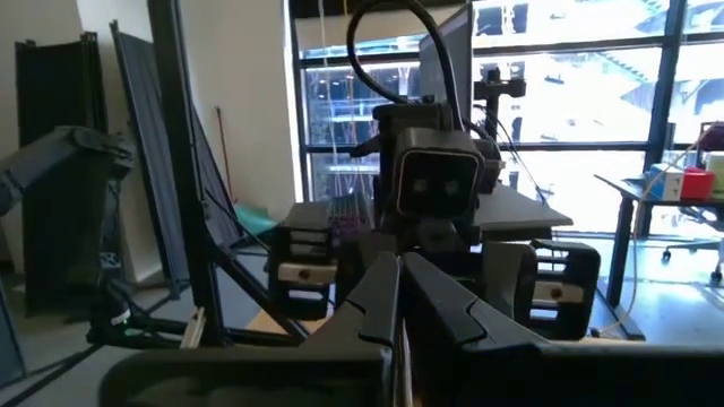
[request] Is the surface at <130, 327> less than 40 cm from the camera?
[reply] No
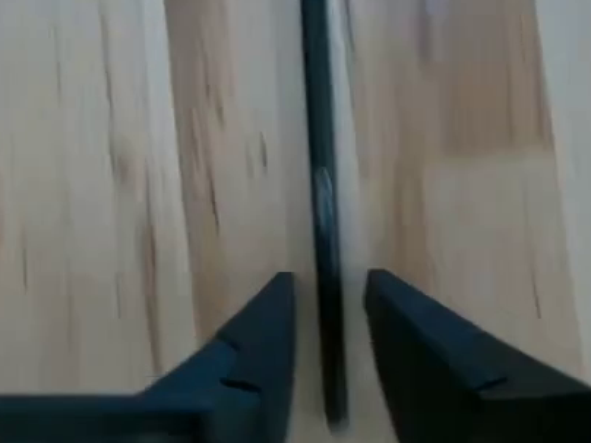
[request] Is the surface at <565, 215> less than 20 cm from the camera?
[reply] Yes
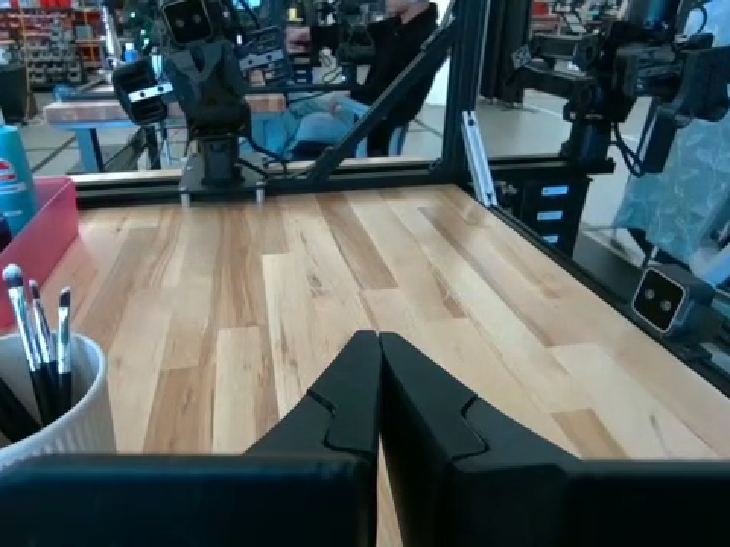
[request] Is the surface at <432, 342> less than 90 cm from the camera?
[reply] Yes
